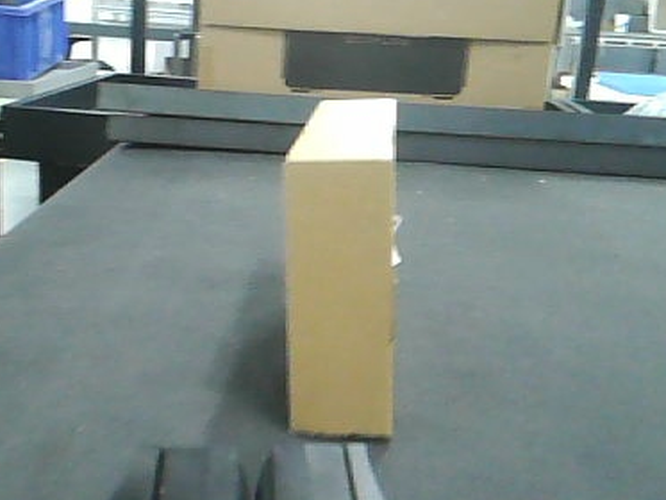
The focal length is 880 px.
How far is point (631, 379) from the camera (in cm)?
57.2
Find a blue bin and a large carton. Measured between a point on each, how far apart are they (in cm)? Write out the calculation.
Blue bin: at (4, 41), depth ~ 182.0 cm
Large carton: at (318, 9), depth ~ 115.9 cm
Offset in the image plane ~ 60.0 cm
Depth offset = 182.0 - 115.9 = 66.1 cm
Straight-line distance = sqrt(offset in the image plane**2 + depth offset**2) = sqrt(60.0**2 + 66.1**2) = 89.3 cm
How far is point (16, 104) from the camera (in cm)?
164.8
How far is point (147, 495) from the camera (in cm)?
9.9
